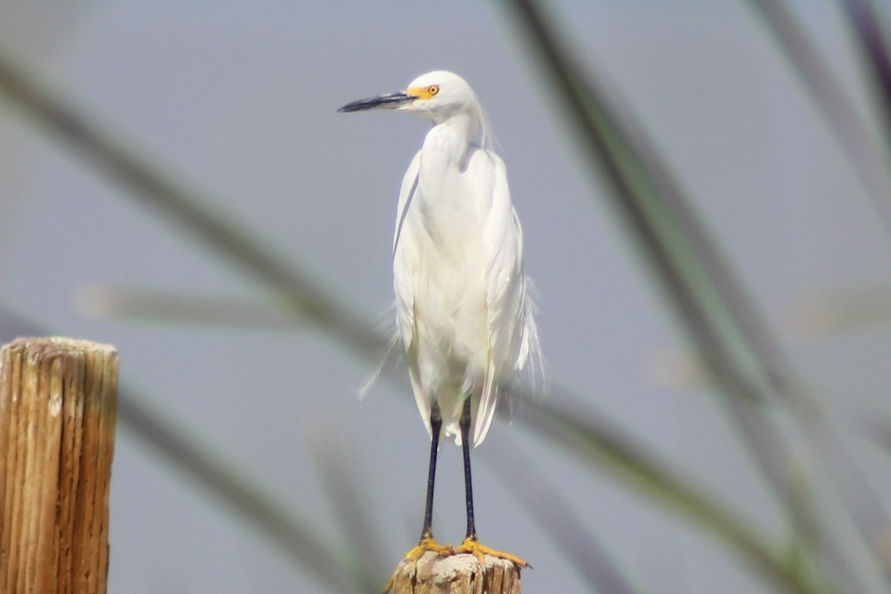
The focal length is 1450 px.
Question: Can u tell how long the white bird is
Answer in centimeters.
Answer: about 48 cm

Question: I'm curious how wide the white bird is. Answer in centimeters.
Answer: about 13 cm

Question: From this vantage point, how far off is the white bird, in centimeters?
Answer: about 146 cm

